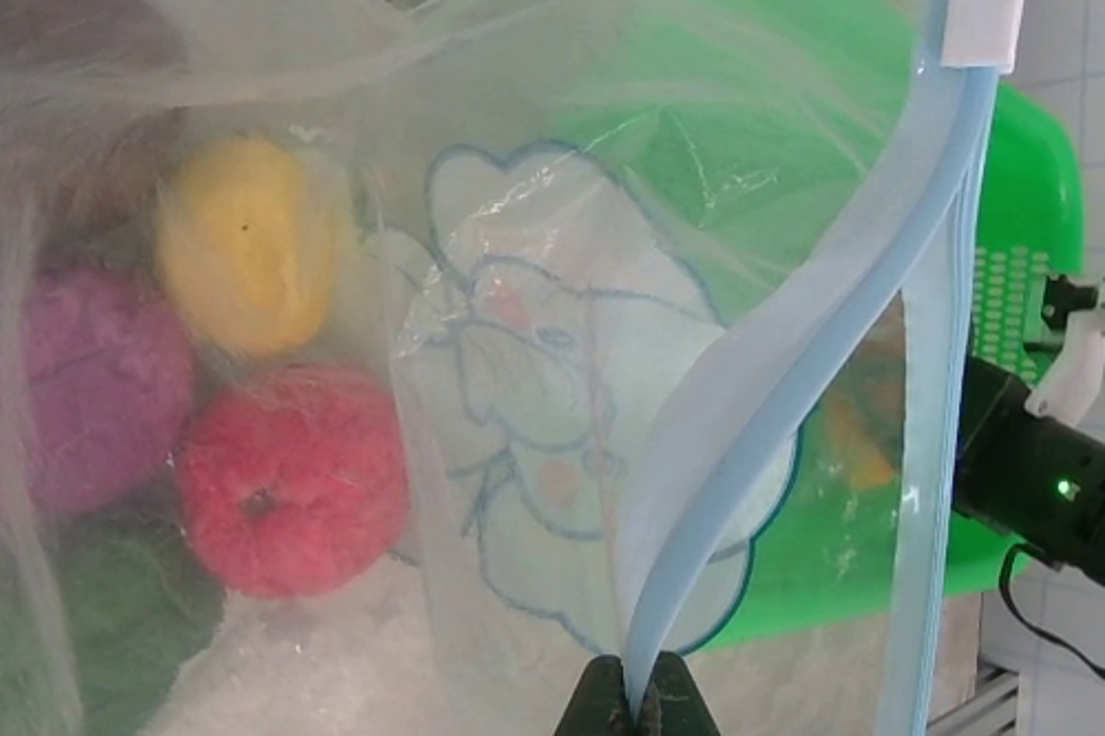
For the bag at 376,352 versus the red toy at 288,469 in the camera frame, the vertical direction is up.
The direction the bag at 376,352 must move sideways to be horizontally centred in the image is right.
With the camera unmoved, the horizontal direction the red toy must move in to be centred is right.
